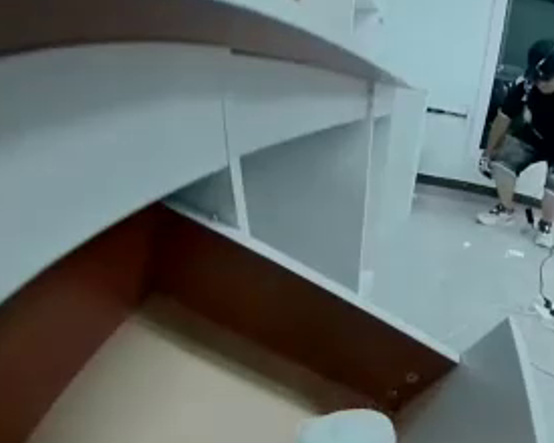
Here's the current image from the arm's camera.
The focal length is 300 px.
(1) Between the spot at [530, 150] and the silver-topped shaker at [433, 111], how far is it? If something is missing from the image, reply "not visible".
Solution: not visible
(2) Locate a person and estimate the distance from the camera (cm). If something is missing from the image, reply "not visible".
Solution: [544, 131], 139.0 cm
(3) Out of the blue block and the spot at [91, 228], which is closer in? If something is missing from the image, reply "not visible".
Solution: not visible
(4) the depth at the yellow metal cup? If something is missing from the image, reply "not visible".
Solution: not visible
